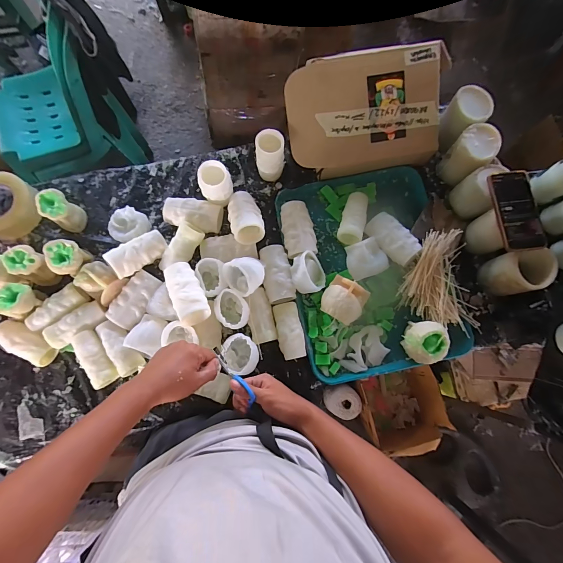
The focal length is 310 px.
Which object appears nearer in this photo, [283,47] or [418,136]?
[418,136]

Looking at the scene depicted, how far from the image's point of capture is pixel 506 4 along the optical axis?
1.38 meters

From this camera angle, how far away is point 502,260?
0.61 metres

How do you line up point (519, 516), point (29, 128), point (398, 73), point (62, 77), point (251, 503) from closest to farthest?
point (251, 503)
point (398, 73)
point (62, 77)
point (29, 128)
point (519, 516)

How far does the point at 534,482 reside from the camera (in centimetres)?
123.0

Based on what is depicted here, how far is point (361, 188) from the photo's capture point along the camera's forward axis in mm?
720

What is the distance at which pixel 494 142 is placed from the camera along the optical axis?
0.62 m

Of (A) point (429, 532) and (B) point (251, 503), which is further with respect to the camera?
(A) point (429, 532)

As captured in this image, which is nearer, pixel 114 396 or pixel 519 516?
pixel 114 396

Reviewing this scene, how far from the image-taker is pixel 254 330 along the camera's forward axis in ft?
2.07

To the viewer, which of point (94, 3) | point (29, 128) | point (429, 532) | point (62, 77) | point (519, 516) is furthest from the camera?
point (94, 3)

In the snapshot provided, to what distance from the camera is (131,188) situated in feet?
2.34

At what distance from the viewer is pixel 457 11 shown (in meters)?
1.56

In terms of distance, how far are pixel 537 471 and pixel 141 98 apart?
94.45 inches

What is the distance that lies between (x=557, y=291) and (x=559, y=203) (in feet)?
0.60

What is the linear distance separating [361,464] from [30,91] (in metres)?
1.46

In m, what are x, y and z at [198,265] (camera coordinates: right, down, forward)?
(-0.169, -0.033, 0.636)

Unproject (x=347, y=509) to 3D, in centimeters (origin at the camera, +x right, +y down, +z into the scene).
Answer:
(7.1, 24.6, 33.9)

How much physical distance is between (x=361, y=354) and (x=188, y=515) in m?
0.45

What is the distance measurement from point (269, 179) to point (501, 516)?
1505 millimetres

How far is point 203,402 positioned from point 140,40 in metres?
1.86

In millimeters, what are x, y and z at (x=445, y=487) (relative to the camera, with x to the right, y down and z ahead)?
(618, 775, 1179)

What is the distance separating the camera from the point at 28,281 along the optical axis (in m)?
0.67
